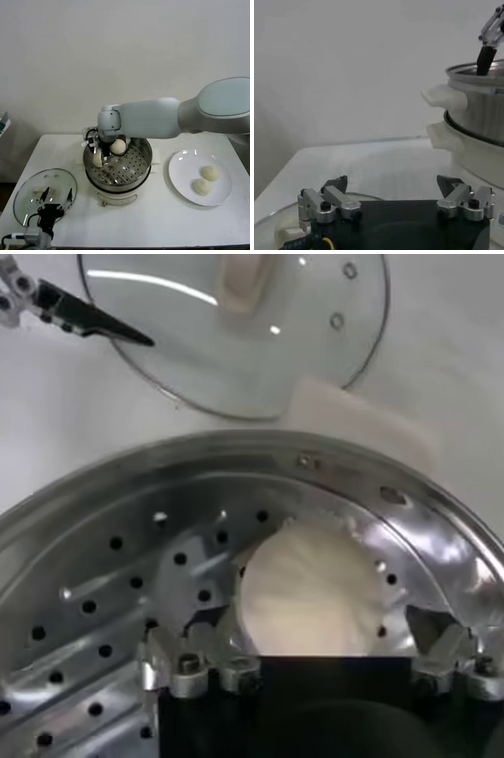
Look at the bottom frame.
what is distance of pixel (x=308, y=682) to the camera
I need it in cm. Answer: About 14.8cm
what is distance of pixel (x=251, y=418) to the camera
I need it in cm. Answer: About 41.0cm
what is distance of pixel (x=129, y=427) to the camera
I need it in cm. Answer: About 39.5cm
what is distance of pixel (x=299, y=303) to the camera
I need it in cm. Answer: About 43.1cm
